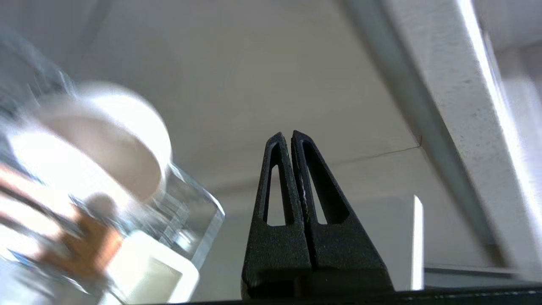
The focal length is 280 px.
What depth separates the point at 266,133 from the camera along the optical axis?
1.175 feet
